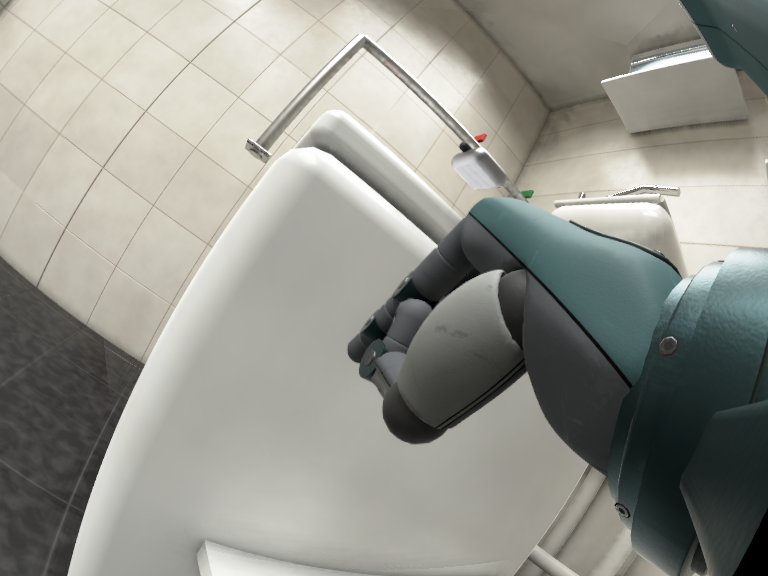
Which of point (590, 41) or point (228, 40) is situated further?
point (590, 41)

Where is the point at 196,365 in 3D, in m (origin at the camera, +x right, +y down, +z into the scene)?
(-0.123, 0.051, 0.210)

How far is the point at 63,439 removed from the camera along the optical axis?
1.831 ft

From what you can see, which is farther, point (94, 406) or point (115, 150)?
point (115, 150)

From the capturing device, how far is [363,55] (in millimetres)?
1574

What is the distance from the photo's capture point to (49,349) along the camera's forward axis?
2.627 feet

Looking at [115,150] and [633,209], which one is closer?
[633,209]

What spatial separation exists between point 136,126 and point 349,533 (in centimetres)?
162.9

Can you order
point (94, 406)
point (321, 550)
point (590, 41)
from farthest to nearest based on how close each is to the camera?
point (590, 41) → point (94, 406) → point (321, 550)

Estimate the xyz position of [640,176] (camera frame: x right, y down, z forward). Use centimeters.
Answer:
(119.4, -51.9, 131.8)

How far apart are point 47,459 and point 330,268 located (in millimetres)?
817

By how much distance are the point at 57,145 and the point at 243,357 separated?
5.427 feet

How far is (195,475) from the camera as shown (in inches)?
8.37

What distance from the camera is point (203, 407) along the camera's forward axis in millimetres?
213

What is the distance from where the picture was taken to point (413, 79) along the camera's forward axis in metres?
0.67

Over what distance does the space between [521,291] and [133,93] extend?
1.75 m

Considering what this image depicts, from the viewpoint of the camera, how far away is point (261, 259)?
0.22 metres

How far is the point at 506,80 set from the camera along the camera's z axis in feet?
6.60

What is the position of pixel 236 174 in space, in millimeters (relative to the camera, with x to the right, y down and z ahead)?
(-632, -486, 1397)

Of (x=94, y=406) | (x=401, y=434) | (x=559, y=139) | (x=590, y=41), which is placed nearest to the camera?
(x=401, y=434)

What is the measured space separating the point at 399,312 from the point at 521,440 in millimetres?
319

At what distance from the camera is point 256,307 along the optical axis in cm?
22.5

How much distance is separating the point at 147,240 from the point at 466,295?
1.55 meters
